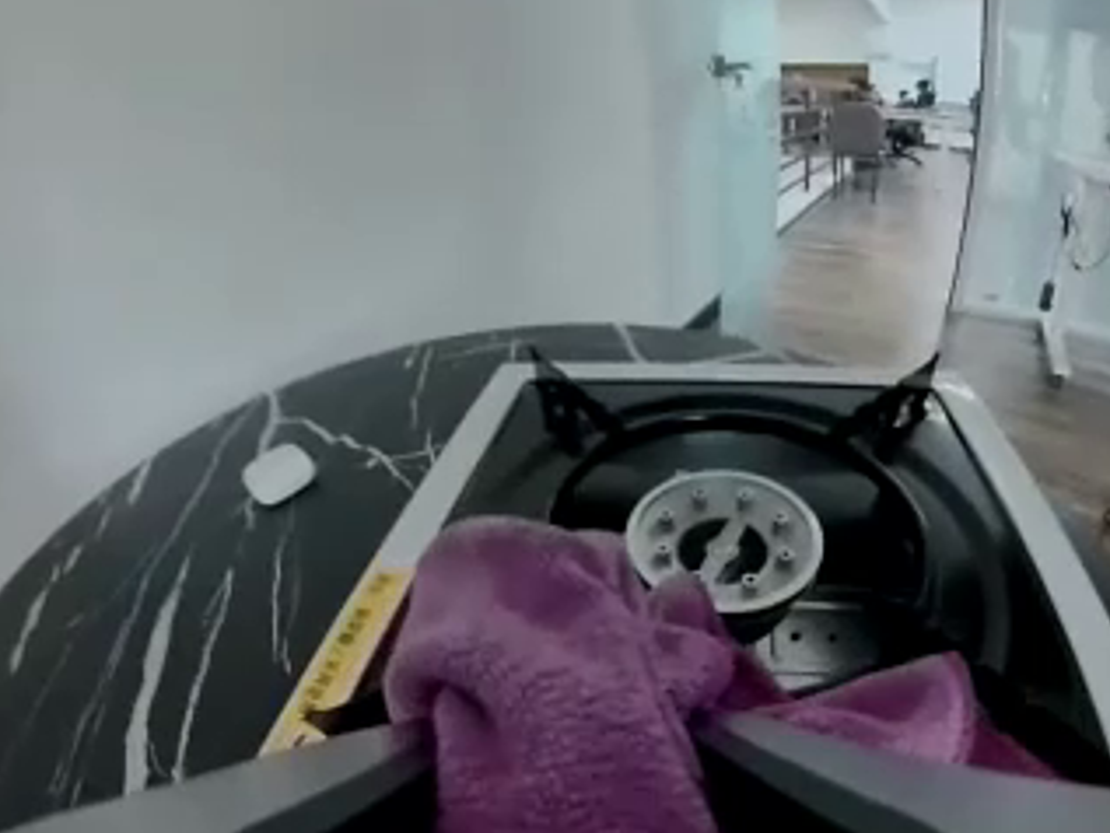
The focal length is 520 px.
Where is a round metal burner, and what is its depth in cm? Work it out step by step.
Position in the image: (723, 526)
Opposite edges: (643, 502), (813, 576)
Apparent size = √((813 − 643)² + (576 − 502)²) = 185 px
Real size ≈ 6.6 cm
Distance from the camera = focal length × real size / apparent size = 520 × 6.6 / 185 = 18.6 cm
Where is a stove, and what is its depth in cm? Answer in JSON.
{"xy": [863, 519], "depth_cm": 17.5}
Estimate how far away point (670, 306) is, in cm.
173.5
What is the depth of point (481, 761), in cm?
8.8
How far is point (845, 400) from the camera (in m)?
0.23
